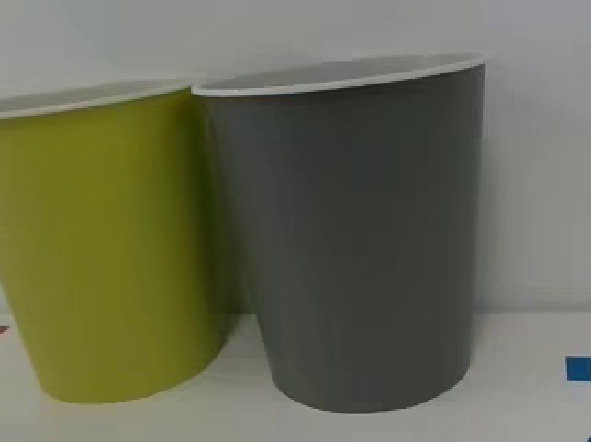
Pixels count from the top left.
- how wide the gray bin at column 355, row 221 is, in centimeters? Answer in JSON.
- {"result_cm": 15.9}
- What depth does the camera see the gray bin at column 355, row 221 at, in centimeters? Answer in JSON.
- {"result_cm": 44.6}
